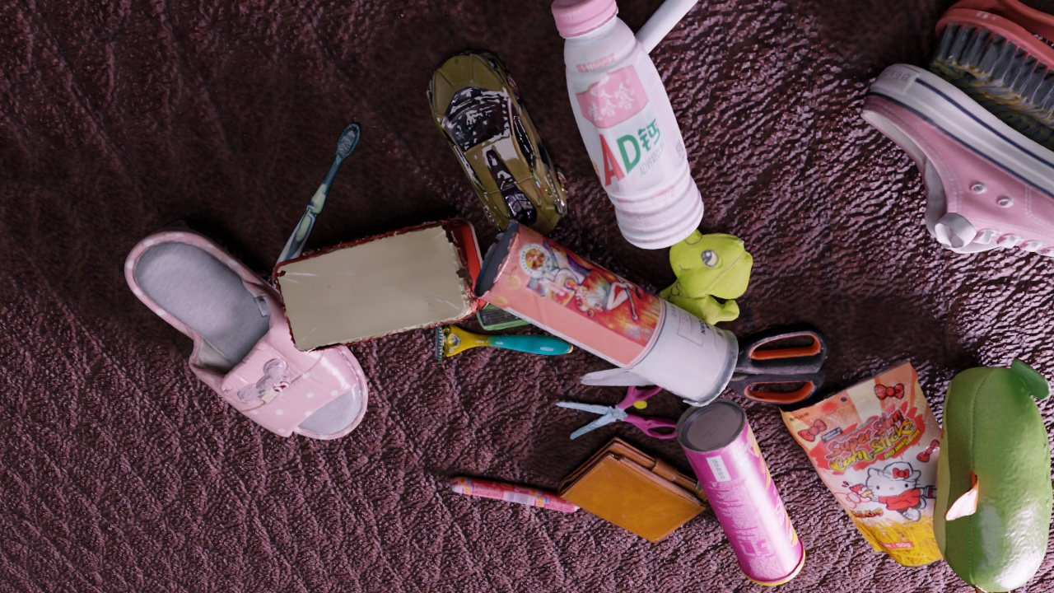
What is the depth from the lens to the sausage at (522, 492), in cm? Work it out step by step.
Edges: (449, 483), (577, 506)
Physical size parallel to the image plane ≈ 14.4 cm
Apparent size = sqrt((577 - 449)^2 + (506 - 483)^2) = 130 px
Focal length ≈ 760 px
Distance = focal length * physical size / apparent size = 760 * 14.4 / 130 = 84.2 cm
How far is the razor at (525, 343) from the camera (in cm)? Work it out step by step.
Edges: (435, 353), (572, 346)
Physical size parallel to the image plane ≈ 12.9 cm
Apparent size = sqrt((572 - 435)^2 + (353 - 346)^2) = 137 px
Distance = focal length * physical size / apparent size = 760 * 12.9 / 137 = 71.6 cm
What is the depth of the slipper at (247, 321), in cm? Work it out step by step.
Edges: (134, 247), (354, 430)
Physical size parallel to the image plane ≈ 26.5 cm
Apparent size = sqrt((354 - 134)^2 + (430 - 247)^2) = 286 px
Distance = focal length * physical size / apparent size = 760 * 26.5 / 286 = 70.4 cm
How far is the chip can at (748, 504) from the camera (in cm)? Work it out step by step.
Edges: (700, 406), (787, 582)
Physical size parallel to the image plane ≈ 19.8 cm
Apparent size = sqrt((787 - 700)^2 + (582 - 406)^2) = 196 px
Distance = focal length * physical size / apparent size = 760 * 19.8 / 196 = 76.8 cm
